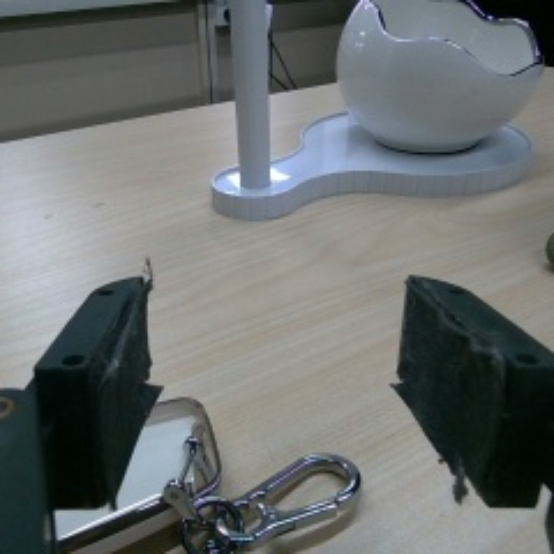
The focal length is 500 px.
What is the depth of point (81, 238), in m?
0.293
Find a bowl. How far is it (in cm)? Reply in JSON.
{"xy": [442, 65], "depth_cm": 29.4}
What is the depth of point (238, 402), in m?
0.180
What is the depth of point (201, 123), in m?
0.497
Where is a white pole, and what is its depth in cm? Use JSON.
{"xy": [250, 144], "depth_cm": 30.2}
